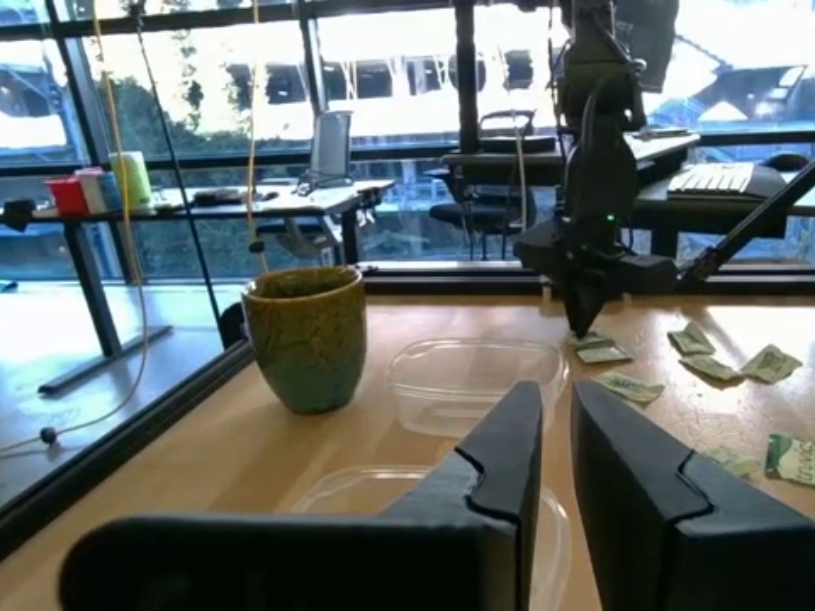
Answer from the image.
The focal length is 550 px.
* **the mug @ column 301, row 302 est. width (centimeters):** 9.2
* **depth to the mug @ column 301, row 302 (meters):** 0.430
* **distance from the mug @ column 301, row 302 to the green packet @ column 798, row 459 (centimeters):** 38.6
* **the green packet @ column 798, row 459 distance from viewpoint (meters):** 0.388
